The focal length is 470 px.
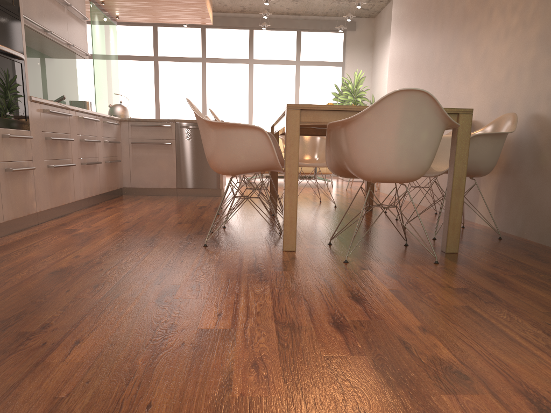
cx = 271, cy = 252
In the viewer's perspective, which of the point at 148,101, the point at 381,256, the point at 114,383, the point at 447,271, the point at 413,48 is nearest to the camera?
the point at 114,383

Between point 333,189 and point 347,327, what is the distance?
589 cm

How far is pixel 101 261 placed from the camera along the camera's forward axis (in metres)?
2.38

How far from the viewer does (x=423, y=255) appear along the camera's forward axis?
270 centimetres

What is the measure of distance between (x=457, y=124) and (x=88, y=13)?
280 inches

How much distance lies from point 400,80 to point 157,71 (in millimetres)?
6059

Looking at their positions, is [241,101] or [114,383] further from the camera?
[241,101]

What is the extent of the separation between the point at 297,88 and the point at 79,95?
4.72 meters

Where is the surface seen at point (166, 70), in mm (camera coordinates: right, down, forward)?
(-2275, -3928, 10251)

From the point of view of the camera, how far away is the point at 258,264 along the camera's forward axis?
2387 mm

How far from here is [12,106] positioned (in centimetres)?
305

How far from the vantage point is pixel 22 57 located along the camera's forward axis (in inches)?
122

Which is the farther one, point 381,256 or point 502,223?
point 502,223

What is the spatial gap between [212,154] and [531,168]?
7.12ft

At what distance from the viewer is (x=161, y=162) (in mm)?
5664

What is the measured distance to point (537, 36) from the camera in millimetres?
3185

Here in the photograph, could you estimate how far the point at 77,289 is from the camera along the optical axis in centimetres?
192

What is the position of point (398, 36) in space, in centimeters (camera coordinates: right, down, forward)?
(166, -282, 620)

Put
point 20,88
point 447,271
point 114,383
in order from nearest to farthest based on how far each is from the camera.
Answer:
point 114,383, point 447,271, point 20,88

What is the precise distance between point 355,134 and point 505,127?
5.04ft

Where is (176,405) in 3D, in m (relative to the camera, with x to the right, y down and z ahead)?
(-0.21, 0.34, 1.06)

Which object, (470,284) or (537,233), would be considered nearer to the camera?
(470,284)

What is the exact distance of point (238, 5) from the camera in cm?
953
